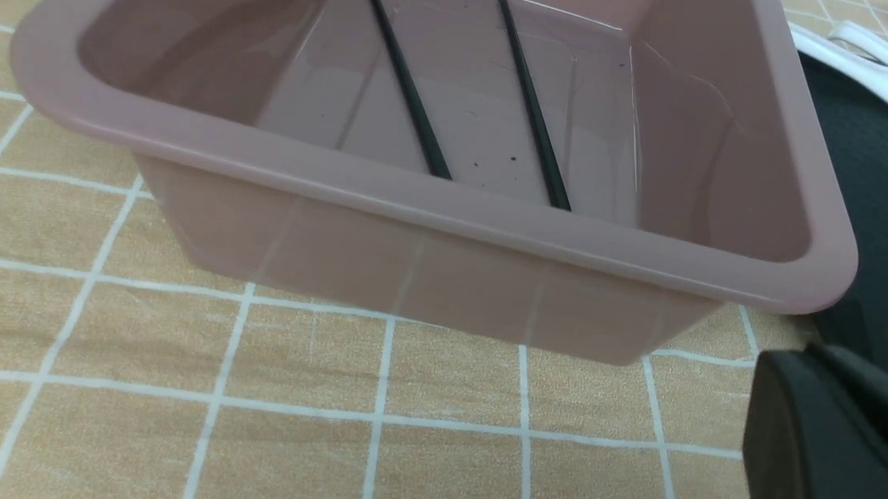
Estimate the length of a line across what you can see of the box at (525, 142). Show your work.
True span ≈ 20.3 cm
Edges: (114, 142), (824, 142)
Apparent span = 824 - 114 = 710 px
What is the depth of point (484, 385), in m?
0.247
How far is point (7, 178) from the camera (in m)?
0.252
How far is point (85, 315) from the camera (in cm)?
22.5
